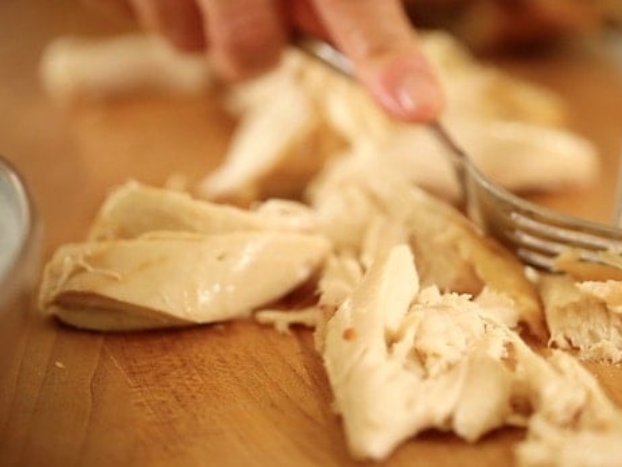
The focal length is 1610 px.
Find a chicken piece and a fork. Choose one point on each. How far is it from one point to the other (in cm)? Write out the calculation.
Chicken piece: pixel (174, 279), depth ~ 43.9 cm
Fork: pixel (533, 218), depth ~ 46.0 cm
Difference across the image ~ 10.1 cm
Depth difference = 46.0 - 43.9 = 2.1 cm
Total distance = sqrt(difference across the image**2 + depth difference**2) = sqrt(10.1**2 + 2.1**2) = 10.3 cm
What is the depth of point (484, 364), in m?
0.404
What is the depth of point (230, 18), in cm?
51.6
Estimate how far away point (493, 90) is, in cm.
59.5
